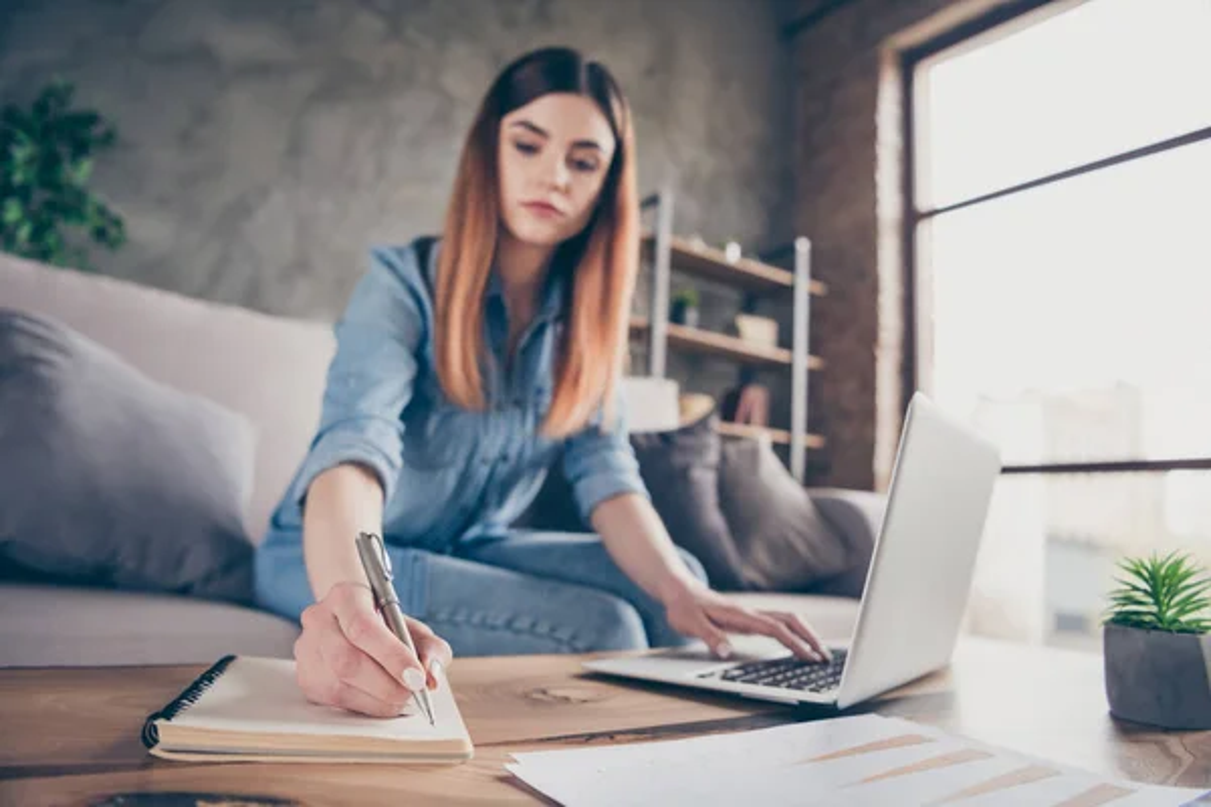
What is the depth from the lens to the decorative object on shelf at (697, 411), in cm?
336.1
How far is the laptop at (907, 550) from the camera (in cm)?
70.6
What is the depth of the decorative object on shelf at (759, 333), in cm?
368.0
